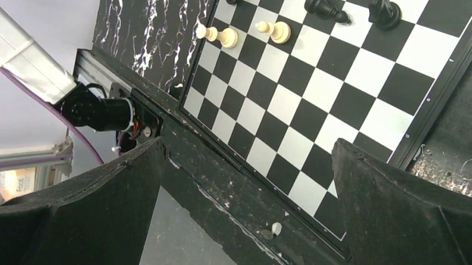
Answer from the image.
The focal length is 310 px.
Q1. How far back from the lens is the chessboard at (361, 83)? Answer in mm.
A1. Approximately 290 mm.

Q2. Quick one: is the chessboard leftward of the tool tip? True or false?
A2. False

